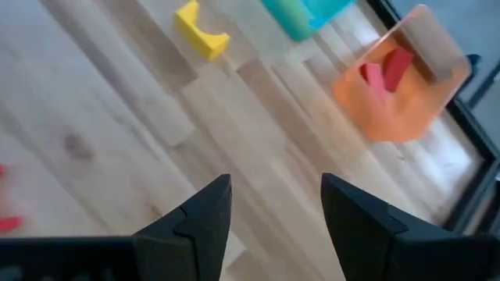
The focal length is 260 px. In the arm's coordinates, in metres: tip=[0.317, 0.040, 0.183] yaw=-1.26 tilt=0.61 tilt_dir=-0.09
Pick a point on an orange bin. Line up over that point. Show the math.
Orange bin: at (431, 73)
Spot straight below the gripper: (220, 189)
Offset right in the picture ≈ 0.348 m
Offset up in the picture ≈ 0.190 m
Picture right, in the arm's axes = (cos(yaw), sin(yaw)) = (cos(-1.26), sin(-1.26)) = (0.306, -0.952)
Picture up, in the arm's axes = (-sin(yaw), cos(yaw)) = (0.952, 0.306)
Move = offset right * picture right + offset up * picture up = 0.348 * (0.306, -0.952) + 0.190 * (0.952, 0.306) = (0.287, -0.273) m
Target = tip + move = (0.317, 0.040) + (0.287, -0.273) = (0.604, -0.233) m
Distance to move = sqrt(0.287^2 + (-0.273)^2) = 0.396 m
Already lined up (within 0.02 m)? 0.396 >= 0.02, so no
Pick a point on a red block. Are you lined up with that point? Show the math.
Red block: at (398, 58)
Spot straight below the gripper: (220, 189)
Offset right in the picture ≈ 0.277 m
Offset up in the picture ≈ 0.204 m
Picture right, in the arm's axes = (cos(yaw), sin(yaw)) = (cos(-1.26), sin(-1.26)) = (0.306, -0.952)
Picture up, in the arm's axes = (-sin(yaw), cos(yaw)) = (0.952, 0.306)
Move = offset right * picture right + offset up * picture up = 0.277 * (0.306, -0.952) + 0.204 * (0.952, 0.306) = (0.279, -0.201) m
Target = tip + move = (0.317, 0.040) + (0.279, -0.201) = (0.596, -0.161) m
Distance to move = sqrt(0.279^2 + (-0.201)^2) = 0.344 m
Lined up (within 0.02 m)? 0.344 >= 0.02, so no
